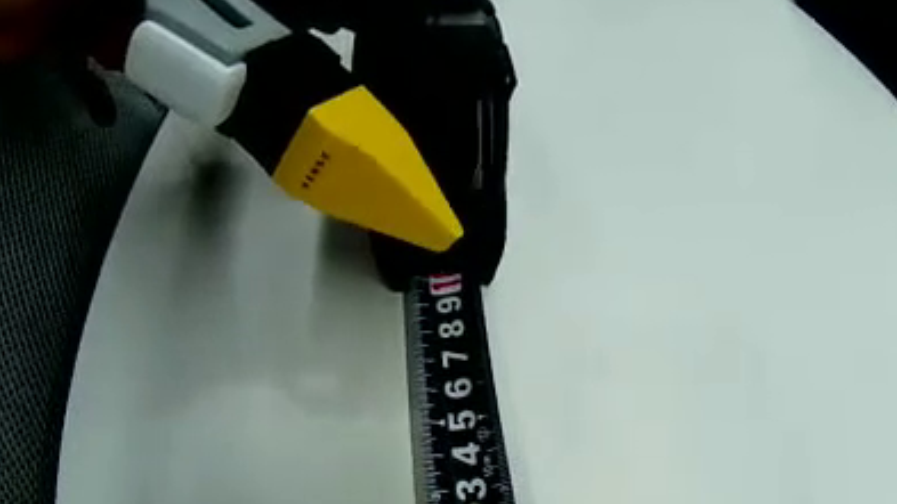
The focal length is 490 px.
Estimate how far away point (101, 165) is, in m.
0.20
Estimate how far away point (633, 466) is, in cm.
13.8
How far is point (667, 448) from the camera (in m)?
0.14
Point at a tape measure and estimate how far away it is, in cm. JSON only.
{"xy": [462, 468], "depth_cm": 12.8}
